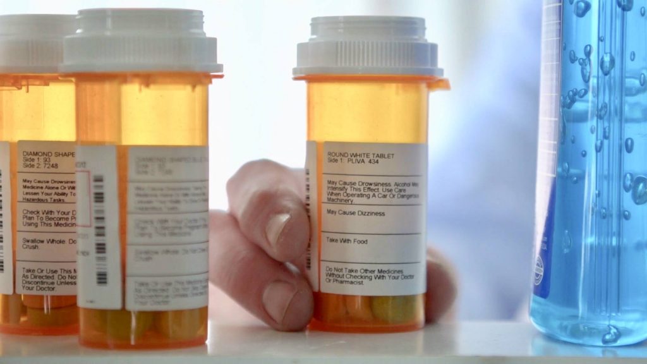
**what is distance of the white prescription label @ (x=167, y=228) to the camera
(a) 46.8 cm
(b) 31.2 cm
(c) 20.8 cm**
b

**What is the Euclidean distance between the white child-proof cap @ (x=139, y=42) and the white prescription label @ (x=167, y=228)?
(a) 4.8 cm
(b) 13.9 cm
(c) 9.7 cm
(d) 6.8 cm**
a

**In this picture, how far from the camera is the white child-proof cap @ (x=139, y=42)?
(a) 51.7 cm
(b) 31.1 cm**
b

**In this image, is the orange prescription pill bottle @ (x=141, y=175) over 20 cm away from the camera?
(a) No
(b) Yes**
b

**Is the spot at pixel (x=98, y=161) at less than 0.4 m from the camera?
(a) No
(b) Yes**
b

